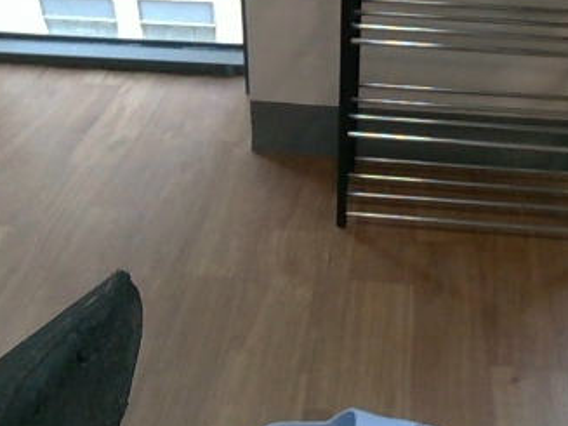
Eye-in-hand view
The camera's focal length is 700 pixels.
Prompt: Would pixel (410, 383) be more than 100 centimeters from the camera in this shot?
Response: no

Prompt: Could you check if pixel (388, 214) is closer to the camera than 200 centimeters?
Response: yes

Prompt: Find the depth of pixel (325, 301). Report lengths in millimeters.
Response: 972 millimeters

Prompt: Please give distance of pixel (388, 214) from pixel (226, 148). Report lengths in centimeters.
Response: 35.7 centimeters

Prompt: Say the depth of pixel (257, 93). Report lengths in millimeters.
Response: 1210 millimeters

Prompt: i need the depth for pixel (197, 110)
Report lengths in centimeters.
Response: 142.8 centimeters

